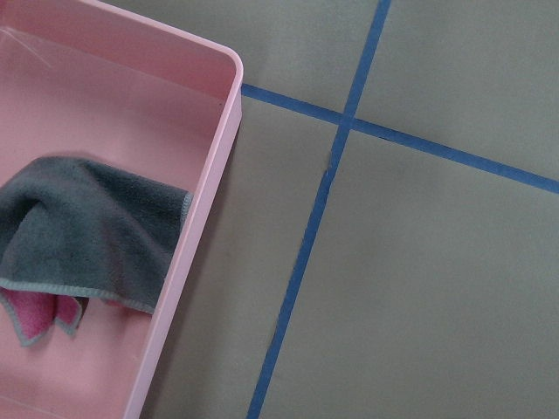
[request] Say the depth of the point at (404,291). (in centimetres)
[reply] Maybe 34.9 cm.
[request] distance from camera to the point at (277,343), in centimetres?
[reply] It's 34.8 cm away.
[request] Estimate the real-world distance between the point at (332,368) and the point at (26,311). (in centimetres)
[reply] I'd say 25.8 cm.
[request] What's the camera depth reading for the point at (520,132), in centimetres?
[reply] Looks like 34.8 cm.
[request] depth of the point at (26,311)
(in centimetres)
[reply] Its depth is about 32.8 cm.
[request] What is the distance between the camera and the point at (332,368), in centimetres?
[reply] Depth: 34.9 cm.
